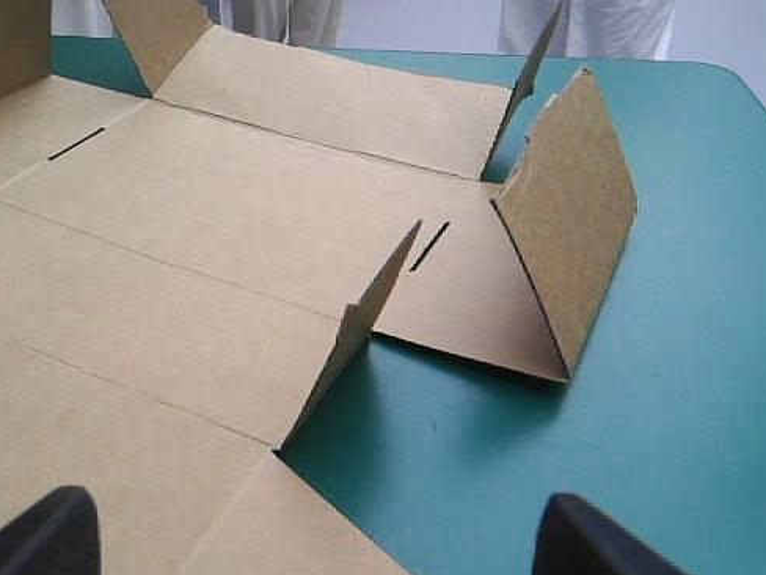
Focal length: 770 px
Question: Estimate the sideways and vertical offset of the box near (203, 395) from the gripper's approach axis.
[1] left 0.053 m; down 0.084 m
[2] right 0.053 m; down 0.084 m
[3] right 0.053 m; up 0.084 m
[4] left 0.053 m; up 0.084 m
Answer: 1

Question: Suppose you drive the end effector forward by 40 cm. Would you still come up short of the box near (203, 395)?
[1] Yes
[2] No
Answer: 2

